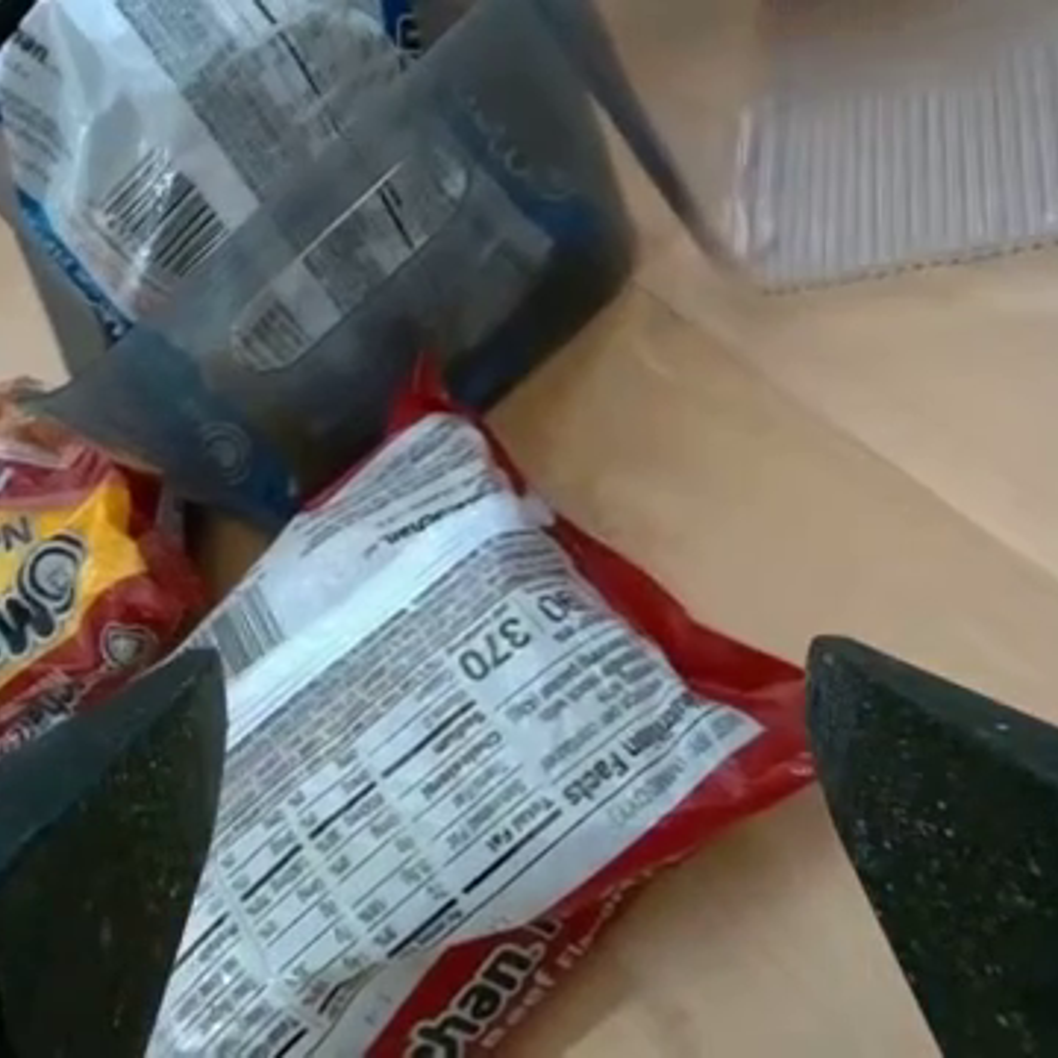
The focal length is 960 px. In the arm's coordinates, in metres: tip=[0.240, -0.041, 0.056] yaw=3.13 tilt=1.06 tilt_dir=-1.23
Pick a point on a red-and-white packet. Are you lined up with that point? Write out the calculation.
Red-and-white packet: pixel (459, 706)
Where the gripper would land, going straight down: (666, 805)
Gap right in the image ≈ -0.029 m
Gap up in the image ≈ 0.018 m
Image right, in the arm's axes = (cos(yaw), sin(yaw)) = (cos(3.13), sin(3.13)) = (-1.000, 0.012)
Image up, in the arm's axes = (-sin(yaw), cos(yaw)) = (-0.012, -1.000)
Move = gap right × image right + gap up × image up = -0.029 × (-1.000, 0.012) + 0.018 × (-0.012, -1.000) = (0.029, -0.018) m
New position = tip + move = (0.240, -0.041) + (0.029, -0.018) = (0.269, -0.059) m
Distance to move = √(0.029² + (-0.018)²) = 0.034 m
Lined up (within 0.02 m)? 0.034 ≥ 0.02, so no
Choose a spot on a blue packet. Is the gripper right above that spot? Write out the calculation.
Blue packet: pixel (283, 239)
Where the gripper would land, going straight down: (666, 805)
Gap right in the image ≈ -0.049 m
Gap up in the image ≈ 0.112 m
Image right, in the arm's axes = (cos(yaw), sin(yaw)) = (cos(3.13), sin(3.13)) = (-1.000, 0.012)
Image up, in the arm's axes = (-sin(yaw), cos(yaw)) = (-0.012, -1.000)
Move = gap right × image right + gap up × image up = -0.049 × (-1.000, 0.012) + 0.112 × (-0.012, -1.000) = (0.048, -0.113) m
New position = tip + move = (0.240, -0.041) + (0.048, -0.113) = (0.288, -0.154) m
Distance to move = √(0.048² + (-0.113)²) = 0.123 m
Lined up (within 0.02 m)? 0.123 ≥ 0.02, so no
